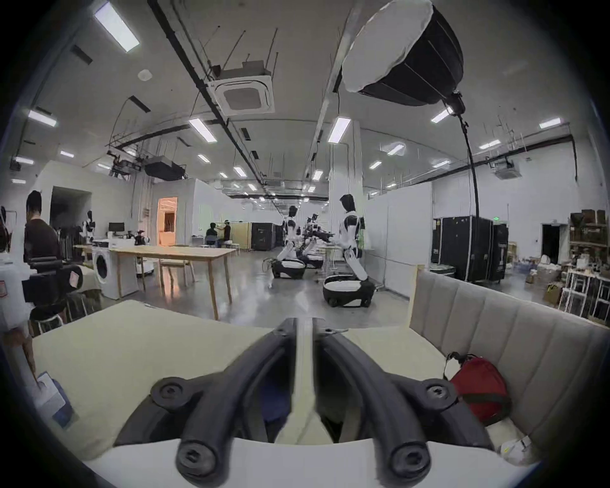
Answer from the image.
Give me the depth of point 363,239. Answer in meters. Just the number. 3.324
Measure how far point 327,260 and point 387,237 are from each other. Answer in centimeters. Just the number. 177.1
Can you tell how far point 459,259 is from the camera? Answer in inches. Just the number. 110.6
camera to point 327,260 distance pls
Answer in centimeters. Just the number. 440.2
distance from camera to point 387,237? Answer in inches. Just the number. 117.3
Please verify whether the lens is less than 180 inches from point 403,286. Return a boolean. True
